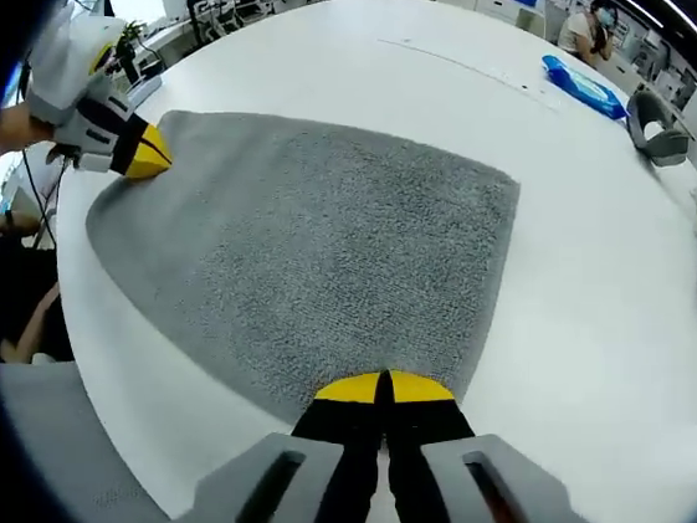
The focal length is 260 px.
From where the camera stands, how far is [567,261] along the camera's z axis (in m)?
0.139

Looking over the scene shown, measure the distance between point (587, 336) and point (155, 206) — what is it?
0.338 meters

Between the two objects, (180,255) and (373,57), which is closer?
(180,255)

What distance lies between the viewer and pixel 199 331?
13.1cm

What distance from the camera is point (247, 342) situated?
12.5 cm

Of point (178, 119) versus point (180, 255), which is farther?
point (178, 119)

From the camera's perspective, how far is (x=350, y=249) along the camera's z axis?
0.133 meters

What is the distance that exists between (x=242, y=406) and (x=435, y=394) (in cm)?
10.2

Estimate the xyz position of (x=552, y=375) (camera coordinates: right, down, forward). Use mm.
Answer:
(119, 71, 111)

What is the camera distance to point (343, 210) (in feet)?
0.462

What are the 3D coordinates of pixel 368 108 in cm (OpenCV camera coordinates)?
(1.5, -14.1, 21.3)

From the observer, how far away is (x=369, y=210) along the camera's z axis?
138mm

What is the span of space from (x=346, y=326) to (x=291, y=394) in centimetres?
4.4

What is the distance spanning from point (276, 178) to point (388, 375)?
0.131m

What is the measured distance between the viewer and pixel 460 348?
0.109 meters

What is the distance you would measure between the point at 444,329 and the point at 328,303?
5.6 centimetres

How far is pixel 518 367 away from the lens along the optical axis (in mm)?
117

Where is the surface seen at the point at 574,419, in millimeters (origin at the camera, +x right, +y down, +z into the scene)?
(138, 103, 95)

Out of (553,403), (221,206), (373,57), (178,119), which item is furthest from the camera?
(373,57)

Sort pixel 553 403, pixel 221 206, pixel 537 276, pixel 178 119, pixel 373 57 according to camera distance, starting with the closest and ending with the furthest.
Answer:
pixel 553 403 < pixel 537 276 < pixel 221 206 < pixel 178 119 < pixel 373 57

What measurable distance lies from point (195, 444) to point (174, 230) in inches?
5.62

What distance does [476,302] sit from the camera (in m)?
0.115

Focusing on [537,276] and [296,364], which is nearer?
[296,364]
